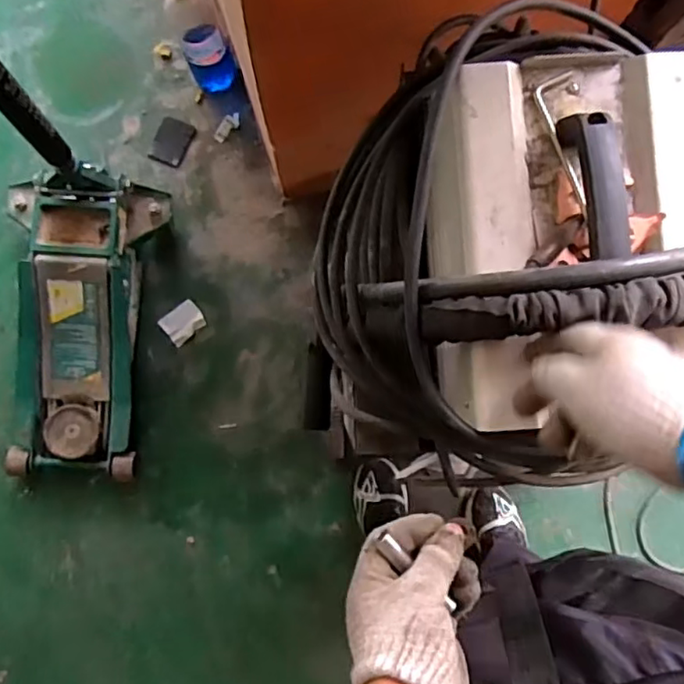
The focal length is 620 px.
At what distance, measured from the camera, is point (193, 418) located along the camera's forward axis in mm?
1311

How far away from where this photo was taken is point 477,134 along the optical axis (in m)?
0.514

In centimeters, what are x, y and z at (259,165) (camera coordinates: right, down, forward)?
(-17.8, -38.3, 135.0)

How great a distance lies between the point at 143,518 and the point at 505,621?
0.986m

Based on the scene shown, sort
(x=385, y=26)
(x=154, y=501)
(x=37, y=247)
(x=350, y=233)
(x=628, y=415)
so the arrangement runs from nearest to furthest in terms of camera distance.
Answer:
(x=628, y=415) → (x=350, y=233) → (x=385, y=26) → (x=37, y=247) → (x=154, y=501)

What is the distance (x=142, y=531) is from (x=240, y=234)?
2.158 feet

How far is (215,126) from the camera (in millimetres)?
1374

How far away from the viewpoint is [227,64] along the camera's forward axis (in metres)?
1.310

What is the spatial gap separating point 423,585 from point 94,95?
136.7 centimetres

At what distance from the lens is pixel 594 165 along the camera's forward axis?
0.479 meters

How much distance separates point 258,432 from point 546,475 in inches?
29.56

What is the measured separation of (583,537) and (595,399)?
3.373 ft

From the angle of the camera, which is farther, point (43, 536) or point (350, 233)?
point (43, 536)

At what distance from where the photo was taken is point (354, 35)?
81.3 centimetres

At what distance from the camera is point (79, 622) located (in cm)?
127.1

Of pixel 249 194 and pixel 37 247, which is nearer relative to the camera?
pixel 37 247

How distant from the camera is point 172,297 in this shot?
1337mm

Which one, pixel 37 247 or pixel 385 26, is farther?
pixel 37 247

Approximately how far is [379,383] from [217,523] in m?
0.796

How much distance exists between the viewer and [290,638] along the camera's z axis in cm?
126.2

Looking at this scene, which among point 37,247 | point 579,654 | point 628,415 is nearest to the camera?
point 628,415

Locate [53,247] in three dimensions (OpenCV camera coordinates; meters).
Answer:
(-0.541, -0.177, 1.169)

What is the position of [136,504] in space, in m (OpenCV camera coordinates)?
(-0.426, 0.337, 1.291)
